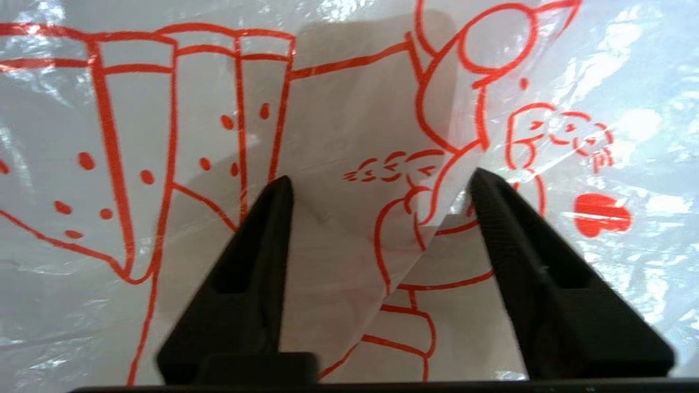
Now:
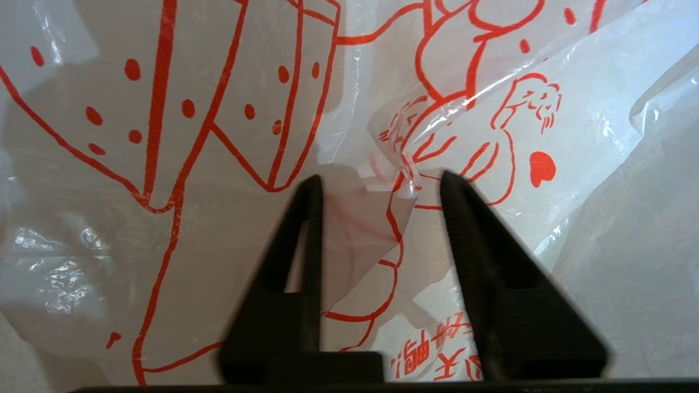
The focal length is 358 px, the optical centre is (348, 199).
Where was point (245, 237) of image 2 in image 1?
out of view
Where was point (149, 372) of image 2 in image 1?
out of view
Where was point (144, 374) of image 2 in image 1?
out of view
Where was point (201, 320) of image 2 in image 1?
out of view
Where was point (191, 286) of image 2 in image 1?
out of view
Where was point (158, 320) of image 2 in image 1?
out of view
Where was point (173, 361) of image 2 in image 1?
out of view
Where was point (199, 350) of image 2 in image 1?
out of view
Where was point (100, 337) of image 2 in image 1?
out of view
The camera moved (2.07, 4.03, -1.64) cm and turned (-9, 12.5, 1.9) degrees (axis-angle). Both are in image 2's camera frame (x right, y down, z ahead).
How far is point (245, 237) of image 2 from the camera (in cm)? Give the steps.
Same point in image 1: out of view, so can't triangulate
Depth ≈ 13.7 cm
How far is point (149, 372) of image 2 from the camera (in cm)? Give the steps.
Same point in image 1: out of view, so can't triangulate
Depth ≈ 13.8 cm
